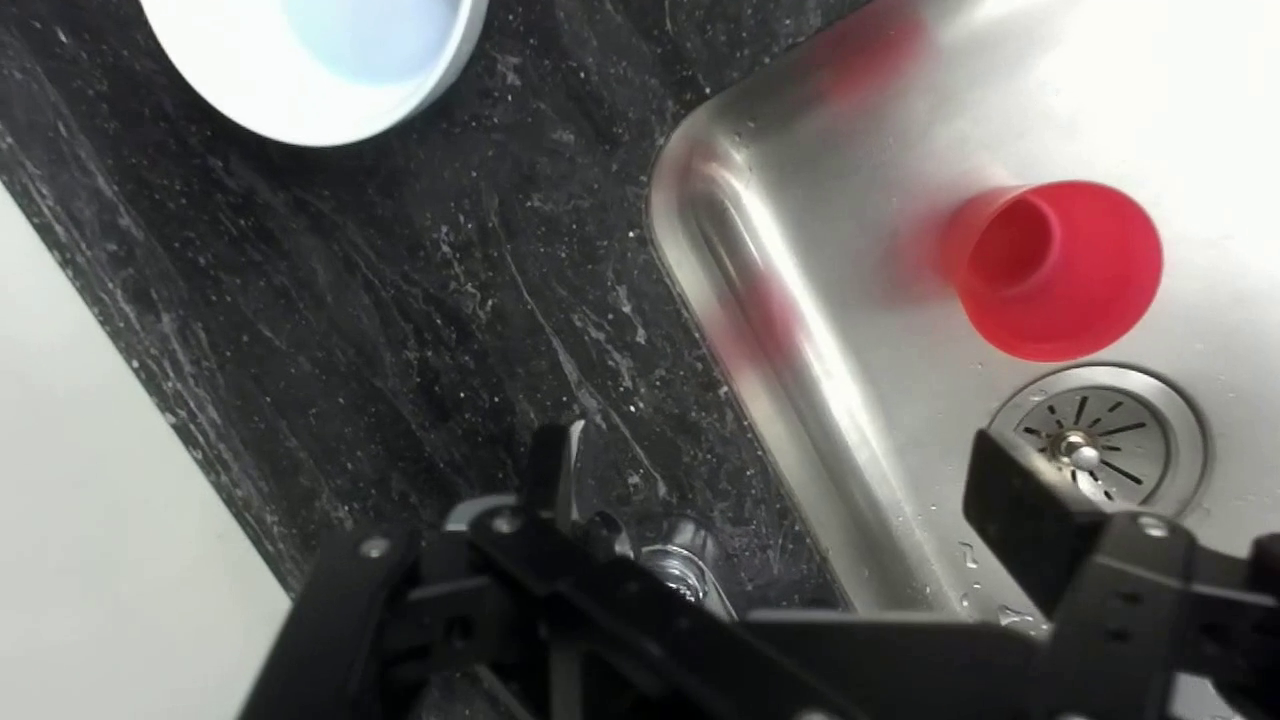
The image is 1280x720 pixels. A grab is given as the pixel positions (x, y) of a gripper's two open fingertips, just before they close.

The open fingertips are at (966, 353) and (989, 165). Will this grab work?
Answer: Yes

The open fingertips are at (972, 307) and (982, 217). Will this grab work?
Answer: No

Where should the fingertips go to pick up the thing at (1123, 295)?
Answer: [[983, 353], [1089, 168]]

